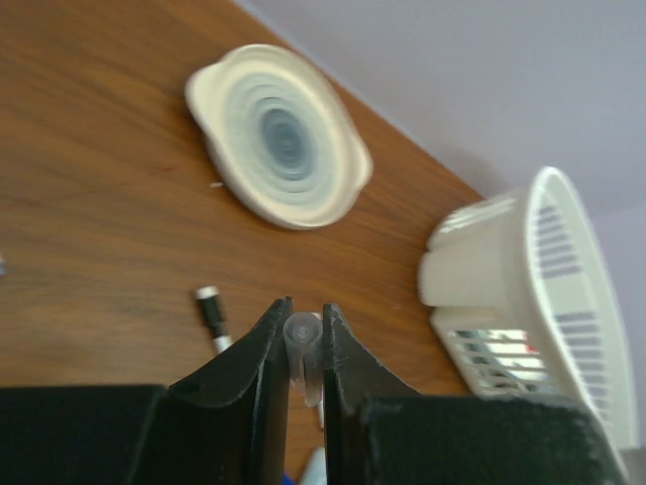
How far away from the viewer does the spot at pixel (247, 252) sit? That's 35.0 cm.
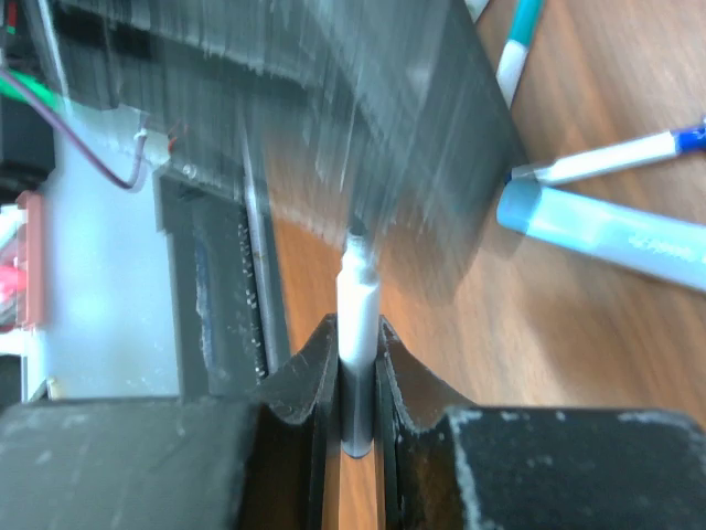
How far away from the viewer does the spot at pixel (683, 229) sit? That's 16.7 cm.
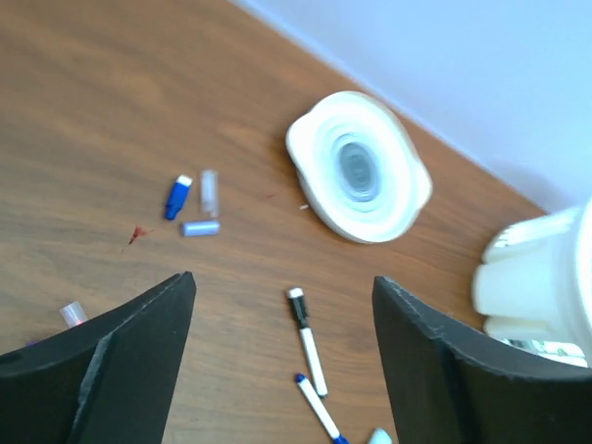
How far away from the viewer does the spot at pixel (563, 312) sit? That's 42.9 cm.
